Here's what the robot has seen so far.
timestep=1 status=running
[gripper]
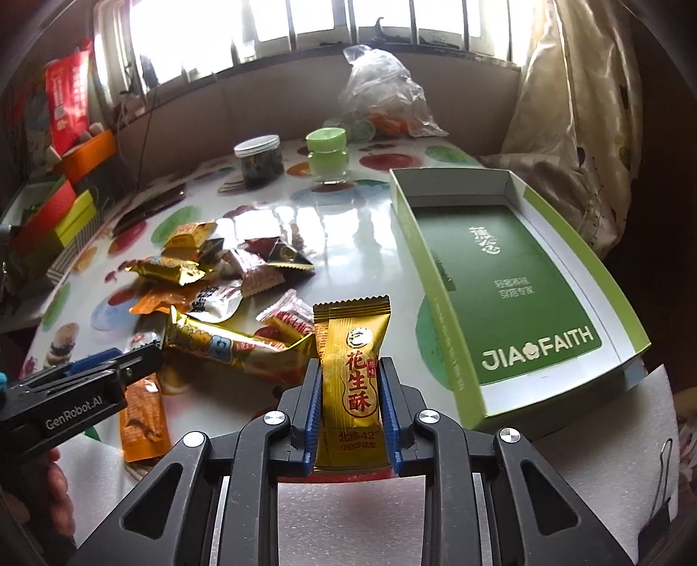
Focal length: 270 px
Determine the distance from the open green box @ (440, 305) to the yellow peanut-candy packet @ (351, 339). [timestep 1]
approx 2.5 inches
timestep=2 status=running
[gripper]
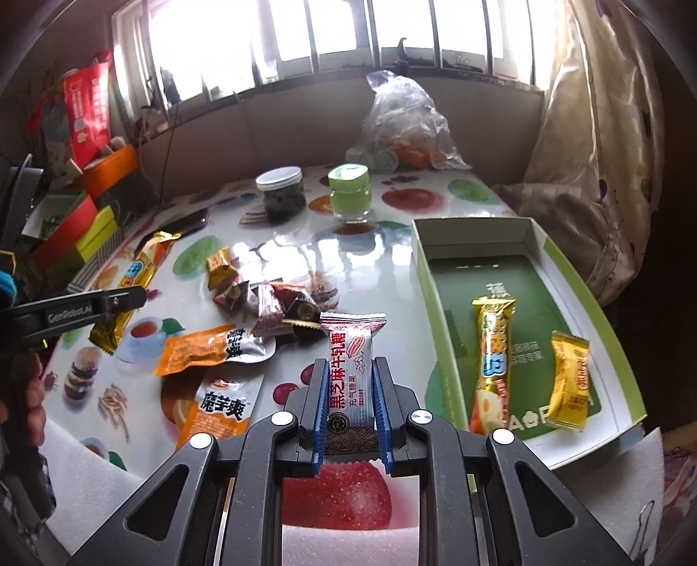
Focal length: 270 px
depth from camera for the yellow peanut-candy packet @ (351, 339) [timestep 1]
The camera is 4.5 inches from the yellow peanut-candy packet @ (351, 339).
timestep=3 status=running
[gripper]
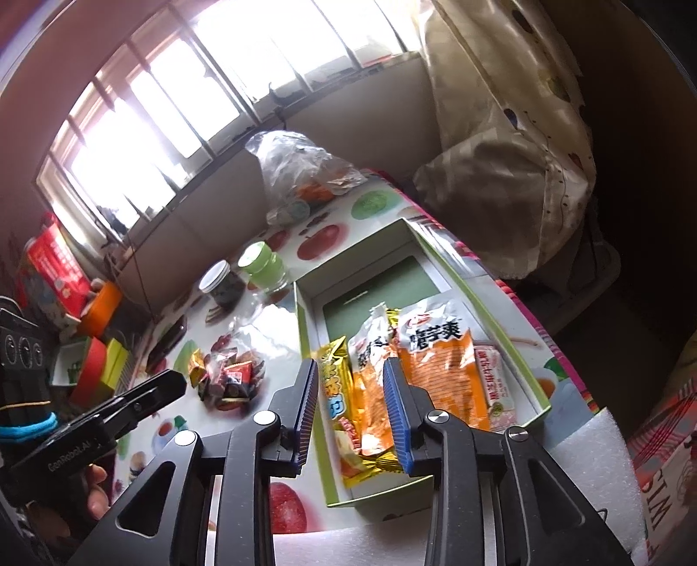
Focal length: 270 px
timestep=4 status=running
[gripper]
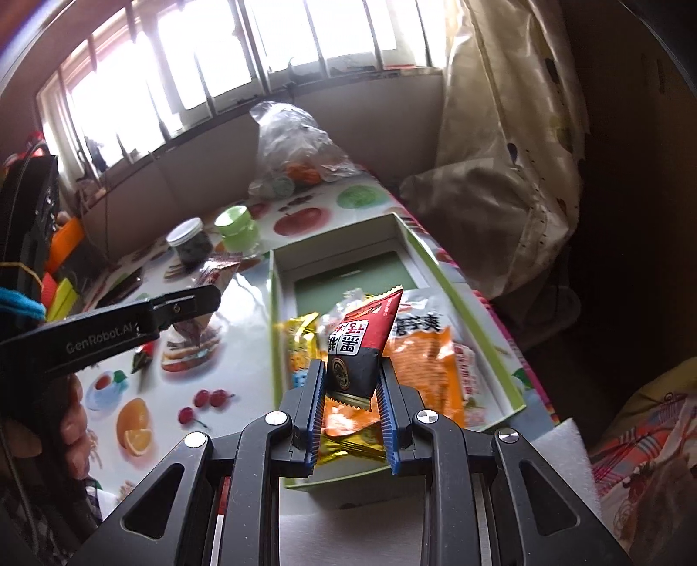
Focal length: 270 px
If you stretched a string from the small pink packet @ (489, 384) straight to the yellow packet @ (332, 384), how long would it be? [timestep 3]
That's roughly 4.7 inches.
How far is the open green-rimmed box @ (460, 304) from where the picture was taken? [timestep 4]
Roughly 7.5 inches from the viewpoint.
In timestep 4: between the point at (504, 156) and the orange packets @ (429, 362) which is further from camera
The farther one is the point at (504, 156).
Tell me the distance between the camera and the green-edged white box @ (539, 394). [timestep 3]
About 4.7 inches.
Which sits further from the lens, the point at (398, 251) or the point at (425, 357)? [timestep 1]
The point at (398, 251).
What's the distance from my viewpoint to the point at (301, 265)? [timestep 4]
12.2 inches.
